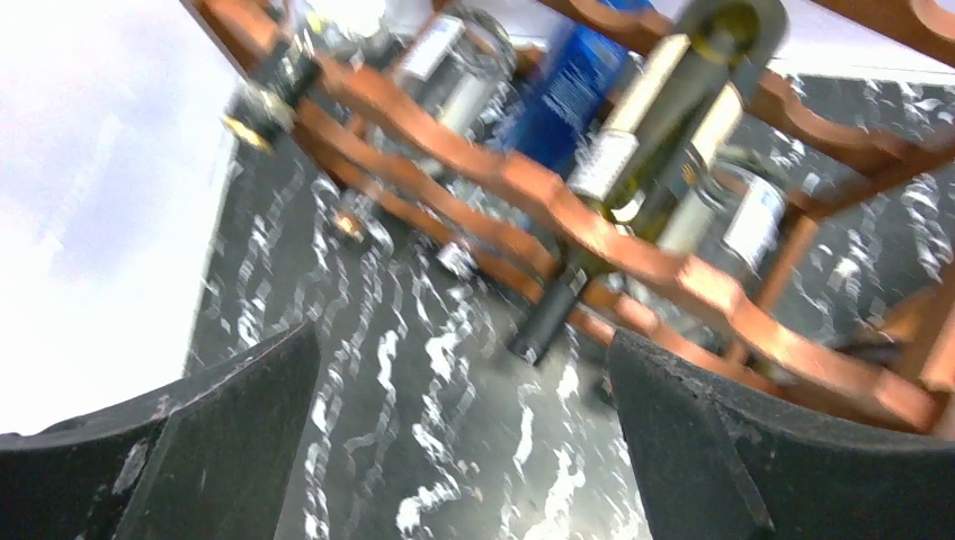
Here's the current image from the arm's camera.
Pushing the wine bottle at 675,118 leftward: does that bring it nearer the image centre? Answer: yes
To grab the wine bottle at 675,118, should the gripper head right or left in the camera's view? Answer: right
